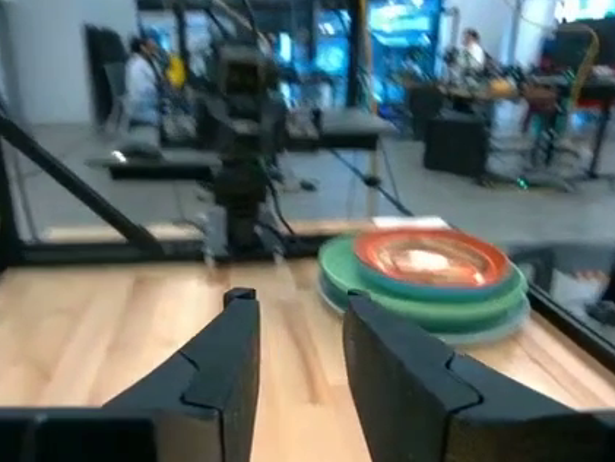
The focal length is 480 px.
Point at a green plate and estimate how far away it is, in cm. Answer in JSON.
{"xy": [443, 317], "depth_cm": 50.6}
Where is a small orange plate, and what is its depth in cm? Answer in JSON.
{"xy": [422, 256], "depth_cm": 63.9}
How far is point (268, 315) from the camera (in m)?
0.589
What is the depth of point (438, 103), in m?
5.313
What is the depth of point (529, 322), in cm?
57.1
